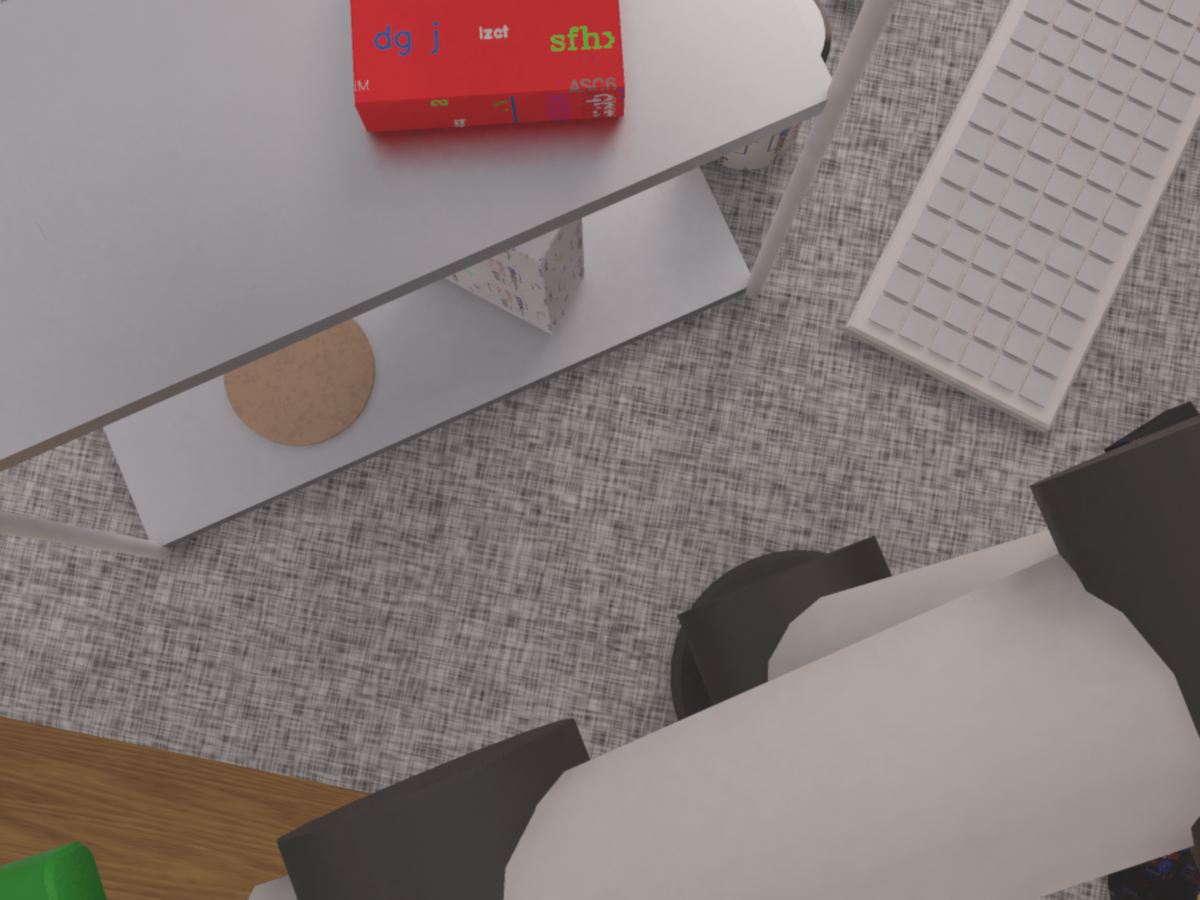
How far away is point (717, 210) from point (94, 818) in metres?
1.01

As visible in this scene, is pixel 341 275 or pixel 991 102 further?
pixel 991 102

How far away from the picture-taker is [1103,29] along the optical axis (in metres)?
0.82

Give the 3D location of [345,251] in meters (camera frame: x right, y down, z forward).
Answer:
(-0.094, -0.073, 0.515)

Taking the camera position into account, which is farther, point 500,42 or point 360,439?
point 360,439

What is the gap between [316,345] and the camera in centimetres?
80.0

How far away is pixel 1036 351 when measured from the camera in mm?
804

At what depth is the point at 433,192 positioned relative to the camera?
51.8 cm

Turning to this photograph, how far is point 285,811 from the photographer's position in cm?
145.2

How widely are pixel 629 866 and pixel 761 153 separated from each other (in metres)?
0.50

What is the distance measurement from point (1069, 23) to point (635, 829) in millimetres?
616

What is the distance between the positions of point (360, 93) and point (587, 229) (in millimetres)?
328

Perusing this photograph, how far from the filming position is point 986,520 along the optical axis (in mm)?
805

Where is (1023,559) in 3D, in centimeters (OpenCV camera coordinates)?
(13.4, 3.5, 44.3)

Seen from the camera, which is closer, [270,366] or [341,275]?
[341,275]

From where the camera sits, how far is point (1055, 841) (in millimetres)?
354

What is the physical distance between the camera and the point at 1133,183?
0.81m

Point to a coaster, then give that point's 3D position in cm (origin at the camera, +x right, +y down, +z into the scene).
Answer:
(306, 387), at (-16.7, -3.6, 79.7)
